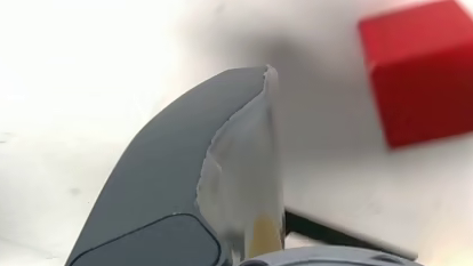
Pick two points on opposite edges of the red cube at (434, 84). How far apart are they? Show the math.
Physical span ≈ 5.3 cm
Edge pixels: (417, 6), (446, 136)
Span in the image = √((446 − 417)² + (136 − 6)²) = 133 px
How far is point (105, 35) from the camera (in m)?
0.193
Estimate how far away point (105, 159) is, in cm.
23.3
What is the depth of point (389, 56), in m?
0.151
